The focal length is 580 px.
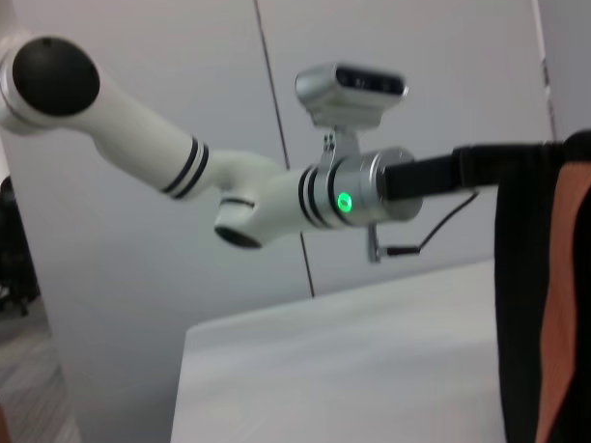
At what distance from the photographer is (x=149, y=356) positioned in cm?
88.5

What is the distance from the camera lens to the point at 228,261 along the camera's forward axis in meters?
0.877

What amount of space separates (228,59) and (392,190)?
0.506m

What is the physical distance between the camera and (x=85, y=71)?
43.9 cm

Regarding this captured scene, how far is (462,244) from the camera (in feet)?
2.976

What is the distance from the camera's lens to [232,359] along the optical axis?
2.226 feet

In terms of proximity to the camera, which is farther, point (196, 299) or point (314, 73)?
point (196, 299)

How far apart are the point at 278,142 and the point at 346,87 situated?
44.3 centimetres

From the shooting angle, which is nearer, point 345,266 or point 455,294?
point 455,294

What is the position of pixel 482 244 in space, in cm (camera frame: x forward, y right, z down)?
(91.0, 29.0, 3.6)

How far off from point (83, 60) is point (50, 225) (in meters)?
0.465

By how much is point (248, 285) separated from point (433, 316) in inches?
11.87

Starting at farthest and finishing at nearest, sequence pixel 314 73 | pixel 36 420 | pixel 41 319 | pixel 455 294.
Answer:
pixel 41 319 > pixel 36 420 > pixel 455 294 > pixel 314 73

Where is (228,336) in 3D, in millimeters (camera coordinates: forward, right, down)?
(767, -88, 150)

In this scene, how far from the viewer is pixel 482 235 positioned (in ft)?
2.981

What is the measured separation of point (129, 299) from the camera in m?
0.869

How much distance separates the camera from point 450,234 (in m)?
0.903

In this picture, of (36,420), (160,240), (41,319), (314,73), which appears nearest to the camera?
(314,73)

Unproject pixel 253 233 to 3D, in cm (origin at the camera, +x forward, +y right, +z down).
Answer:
(52.0, -3.7, 1.0)

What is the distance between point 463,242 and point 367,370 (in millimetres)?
394

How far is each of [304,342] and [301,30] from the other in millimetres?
440

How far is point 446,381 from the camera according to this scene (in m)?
0.524

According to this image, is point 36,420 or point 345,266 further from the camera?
point 36,420
